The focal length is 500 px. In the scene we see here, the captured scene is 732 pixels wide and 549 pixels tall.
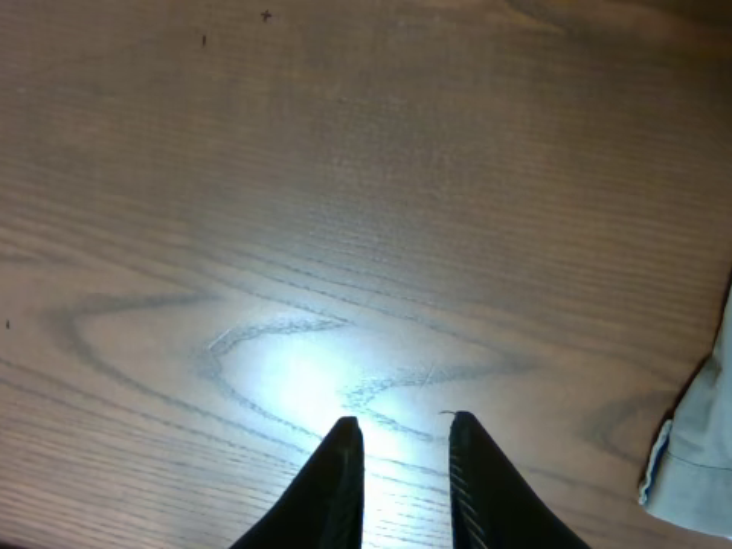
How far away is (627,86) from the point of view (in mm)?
252

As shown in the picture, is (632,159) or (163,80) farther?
(163,80)

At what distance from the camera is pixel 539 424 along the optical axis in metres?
0.28

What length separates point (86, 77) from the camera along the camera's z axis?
299mm

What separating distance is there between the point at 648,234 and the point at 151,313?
11.61 inches

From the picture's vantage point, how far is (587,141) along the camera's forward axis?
259 millimetres

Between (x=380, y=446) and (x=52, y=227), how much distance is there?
0.790 ft

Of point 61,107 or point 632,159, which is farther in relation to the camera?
point 61,107

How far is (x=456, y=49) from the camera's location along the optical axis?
0.866 feet

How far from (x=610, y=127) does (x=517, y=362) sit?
0.458 feet

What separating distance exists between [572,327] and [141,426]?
27.4 centimetres

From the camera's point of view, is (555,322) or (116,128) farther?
(116,128)

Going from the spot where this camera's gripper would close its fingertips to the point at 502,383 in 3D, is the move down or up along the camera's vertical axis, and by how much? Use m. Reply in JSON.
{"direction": "down", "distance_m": 0.029}

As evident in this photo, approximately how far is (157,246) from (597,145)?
26.0 cm

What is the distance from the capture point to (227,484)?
0.32 meters

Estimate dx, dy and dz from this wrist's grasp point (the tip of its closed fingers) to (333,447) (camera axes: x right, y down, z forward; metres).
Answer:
(-0.012, -0.007, -0.015)

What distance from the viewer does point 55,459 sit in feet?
1.11

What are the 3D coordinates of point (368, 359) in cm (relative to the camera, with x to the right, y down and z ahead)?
(0.2, 5.0, 29.5)

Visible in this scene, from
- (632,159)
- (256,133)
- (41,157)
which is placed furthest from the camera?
(41,157)

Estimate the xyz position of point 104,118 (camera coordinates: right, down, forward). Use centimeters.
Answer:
(-15.3, -9.2, 30.0)

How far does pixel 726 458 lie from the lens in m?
0.25

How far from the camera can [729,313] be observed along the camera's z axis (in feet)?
0.81

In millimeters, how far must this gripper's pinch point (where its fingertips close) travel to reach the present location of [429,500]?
233

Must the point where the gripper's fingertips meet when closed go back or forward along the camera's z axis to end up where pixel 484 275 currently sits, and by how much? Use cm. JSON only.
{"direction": "forward", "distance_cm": 18.3}

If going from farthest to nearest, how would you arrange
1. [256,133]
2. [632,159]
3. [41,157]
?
[41,157]
[256,133]
[632,159]

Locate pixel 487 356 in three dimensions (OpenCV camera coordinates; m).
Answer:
(0.071, 0.048, 0.284)

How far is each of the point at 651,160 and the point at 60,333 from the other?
1.204ft
